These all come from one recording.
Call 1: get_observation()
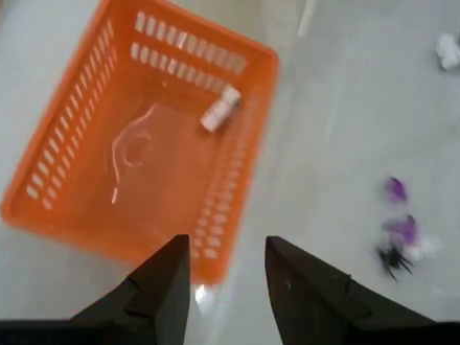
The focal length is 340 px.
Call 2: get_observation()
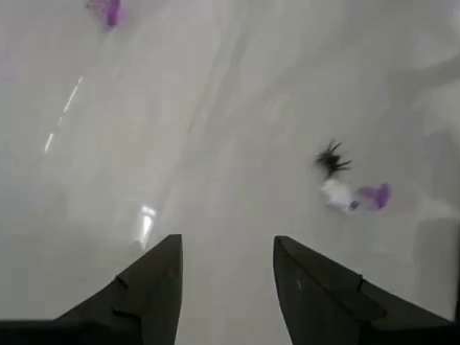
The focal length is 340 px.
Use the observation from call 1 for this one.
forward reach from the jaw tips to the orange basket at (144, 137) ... 0.138 m.
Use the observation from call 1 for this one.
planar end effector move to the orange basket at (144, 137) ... 0.048 m to the left, then 0.010 m up.
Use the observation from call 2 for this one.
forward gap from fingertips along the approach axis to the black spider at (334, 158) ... 0.181 m.
